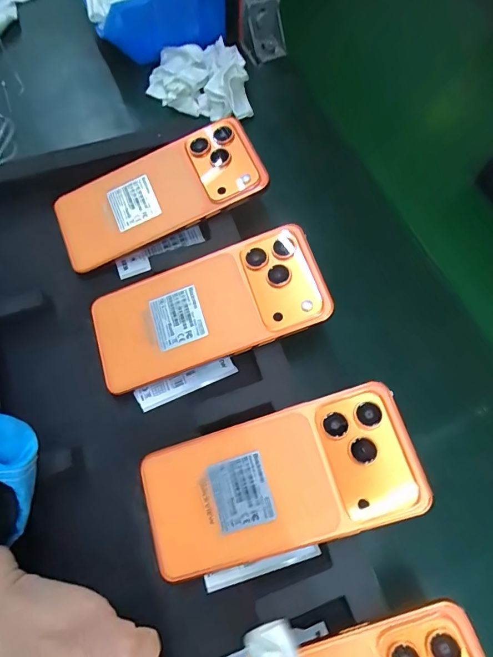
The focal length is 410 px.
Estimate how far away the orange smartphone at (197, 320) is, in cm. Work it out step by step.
Edge pixels: (98, 351), (319, 268)
Physical size across the view ≈ 16.4 cm
Apparent size = √((319 - 98)² + (351 - 268)²) = 236 px
Distance from the camera = focal length × physical size / apparent size = 410 × 16.4 / 236 = 28.5 cm
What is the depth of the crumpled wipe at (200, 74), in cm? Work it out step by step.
Edge pixels: (149, 78), (249, 78)
Physical size across the view ≈ 9.7 cm
Apparent size = 249 - 149 = 100 px
Distance from the camera = focal length × physical size / apparent size = 410 × 9.7 / 100 = 39.8 cm
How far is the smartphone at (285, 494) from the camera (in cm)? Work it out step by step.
Edge pixels: (148, 518), (412, 442)
Physical size across the view ≈ 16.5 cm
Apparent size = √((412 - 148)² + (518 - 442)²) = 275 px
Distance from the camera = focal length × physical size / apparent size = 410 × 16.5 / 275 = 24.6 cm
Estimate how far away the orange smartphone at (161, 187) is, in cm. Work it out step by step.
Edge pixels: (63, 242), (255, 150)
Physical size across the view ≈ 16.6 cm
Apparent size = √((255 - 63)² + (242 - 150)²) = 213 px
Distance from the camera = focal length × physical size / apparent size = 410 × 16.6 / 213 = 32.0 cm
